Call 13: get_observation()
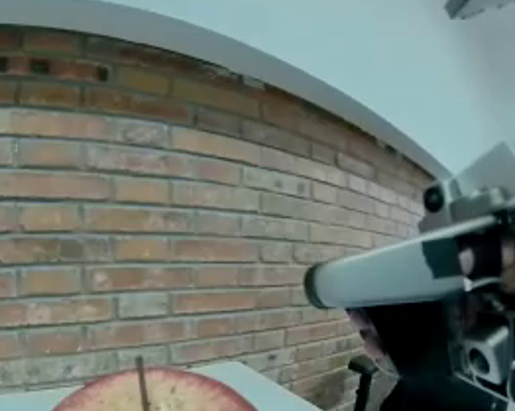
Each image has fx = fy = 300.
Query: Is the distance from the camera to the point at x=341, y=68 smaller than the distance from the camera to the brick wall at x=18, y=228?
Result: No.
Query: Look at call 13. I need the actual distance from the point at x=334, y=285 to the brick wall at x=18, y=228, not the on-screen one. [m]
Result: 0.480 metres.
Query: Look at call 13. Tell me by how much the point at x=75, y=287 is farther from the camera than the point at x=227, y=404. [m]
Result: 0.370 metres.
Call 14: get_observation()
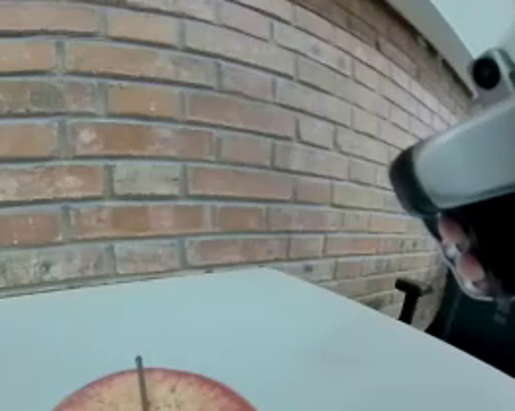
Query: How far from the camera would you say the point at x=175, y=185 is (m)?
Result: 0.451 metres.
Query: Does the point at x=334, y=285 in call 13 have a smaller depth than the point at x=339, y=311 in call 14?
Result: Yes.
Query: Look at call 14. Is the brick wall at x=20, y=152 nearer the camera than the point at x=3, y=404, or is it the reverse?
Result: The point at x=3, y=404.
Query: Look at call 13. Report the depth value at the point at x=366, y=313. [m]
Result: 0.176 metres.
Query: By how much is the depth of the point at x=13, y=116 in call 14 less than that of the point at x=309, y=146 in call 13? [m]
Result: 0.566 metres.
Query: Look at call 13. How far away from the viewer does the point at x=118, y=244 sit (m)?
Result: 0.500 metres.
